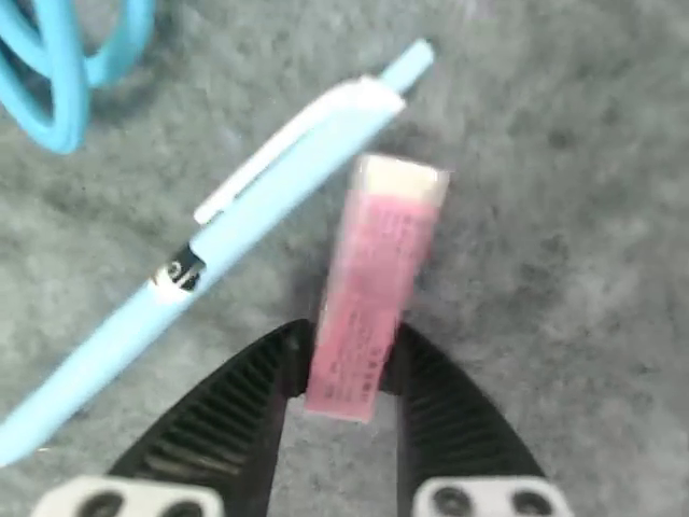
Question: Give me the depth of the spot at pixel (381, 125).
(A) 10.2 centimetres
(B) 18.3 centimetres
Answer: A

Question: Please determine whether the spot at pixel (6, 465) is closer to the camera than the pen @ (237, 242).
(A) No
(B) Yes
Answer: A

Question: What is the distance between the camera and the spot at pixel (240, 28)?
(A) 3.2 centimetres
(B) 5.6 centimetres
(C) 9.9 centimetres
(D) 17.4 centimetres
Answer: C

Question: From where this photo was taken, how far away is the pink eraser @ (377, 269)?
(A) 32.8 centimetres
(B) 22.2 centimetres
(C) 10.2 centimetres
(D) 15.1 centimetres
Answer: C

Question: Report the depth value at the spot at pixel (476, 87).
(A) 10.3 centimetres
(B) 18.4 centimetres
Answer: A

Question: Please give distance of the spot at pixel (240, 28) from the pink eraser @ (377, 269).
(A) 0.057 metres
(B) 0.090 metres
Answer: A

